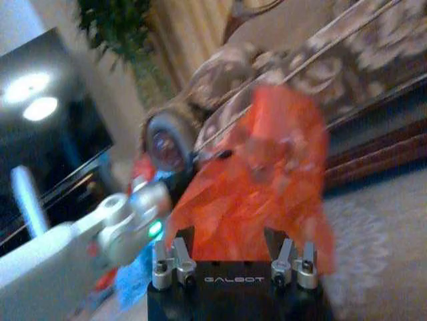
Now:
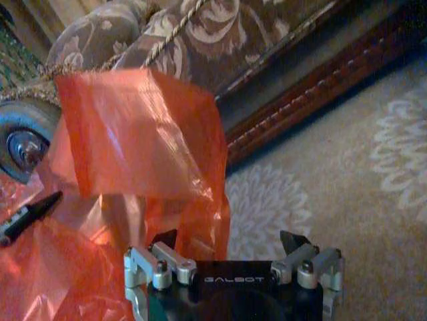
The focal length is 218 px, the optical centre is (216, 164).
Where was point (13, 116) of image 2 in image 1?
[161, 122]
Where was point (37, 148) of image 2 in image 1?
[173, 144]
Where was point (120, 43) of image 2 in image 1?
[238, 80]
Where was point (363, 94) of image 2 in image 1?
out of view
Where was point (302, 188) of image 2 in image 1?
[382, 229]
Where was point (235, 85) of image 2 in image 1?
[328, 128]
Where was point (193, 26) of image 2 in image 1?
[299, 79]
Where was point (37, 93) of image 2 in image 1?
[177, 108]
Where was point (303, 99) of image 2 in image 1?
[394, 150]
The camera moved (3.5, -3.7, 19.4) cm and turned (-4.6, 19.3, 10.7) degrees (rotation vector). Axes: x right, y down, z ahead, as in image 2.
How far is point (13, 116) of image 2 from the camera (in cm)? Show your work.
Same point in image 1: (161, 122)
Lens distortion: small, but non-square pixels can throw off triangulation
Depth ≈ 69.2 cm
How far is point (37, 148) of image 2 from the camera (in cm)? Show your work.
Same point in image 1: (173, 144)
Lens distortion: small
Corrected for the turn = (173, 144) rotated by (4.6, -19.3, -10.7) degrees = (82, 139)
Shift in x = 82 − 37 = 45 px
Pixels from centre = 82 − 216 = -134 px
Depth = (focal length × move right − pixels from centre × move ahead) ÷ shift = (218 × 3.5 − (-134) × 19.4) ÷ 45 = (763 − (-2599.6)) ÷ 45 = 3362.6 ÷ 45 = 74.7 cm
